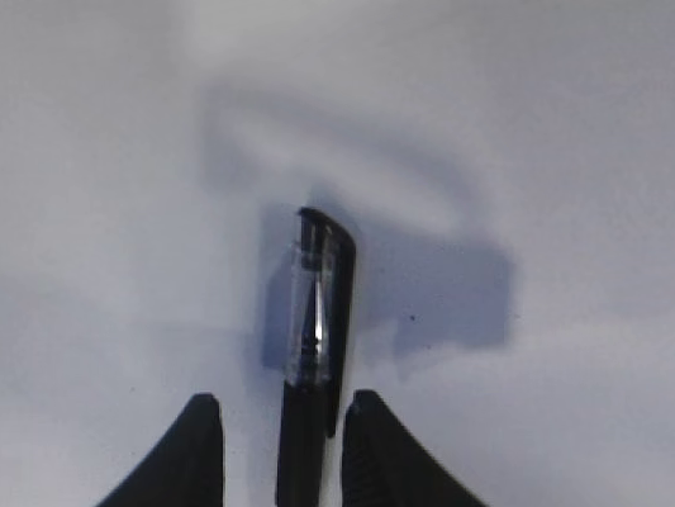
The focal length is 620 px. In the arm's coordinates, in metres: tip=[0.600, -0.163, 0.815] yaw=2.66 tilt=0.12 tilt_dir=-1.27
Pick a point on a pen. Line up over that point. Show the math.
Pen: at (312, 368)
Going straight down, the gripper lands at: (282, 372)
Gap right in the image ≈ 0.007 m
Gap up in the image ≈ 0.001 m
Image right, in the arm's axes = (cos(yaw), sin(yaw)) = (cos(2.66), sin(2.66)) = (-0.886, 0.463)
Image up, in the arm's axes = (-sin(yaw), cos(yaw)) = (-0.463, -0.886)
Move = gap right × image right + gap up × image up = 0.007 × (-0.886, 0.463) + 0.001 × (-0.463, -0.886) = (-0.007, 0.002) m
New position = tip + move = (0.600, -0.163) + (-0.007, 0.002) = (0.593, -0.161) m
Length of the move = √((-0.007)² + 0.002²) = 0.007 m
Lined up before moving (within 0.02 m)? 0.007 < 0.02, so yes
